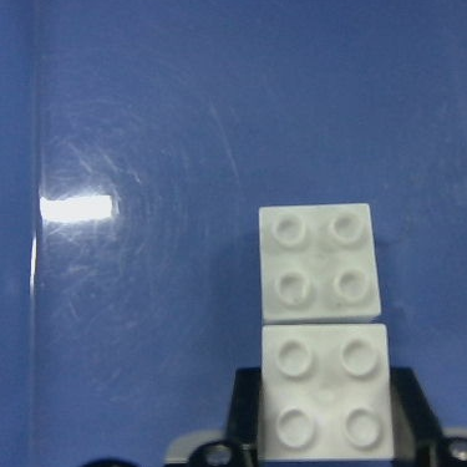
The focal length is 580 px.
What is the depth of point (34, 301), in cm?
17.4
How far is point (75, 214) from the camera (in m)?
0.184
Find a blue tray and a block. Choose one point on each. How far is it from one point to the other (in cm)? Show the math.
Blue tray: at (147, 70), depth ≈ 20.4 cm
Block: at (324, 370), depth ≈ 14.6 cm
Gap across the image ≈ 10.5 cm
Depth gap = 20.4 - 14.6 = 5.8 cm
Total distance = √(gap across the image² + depth gap²) = √(10.5² + 5.8²) = 12.0 cm
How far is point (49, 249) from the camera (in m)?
0.180
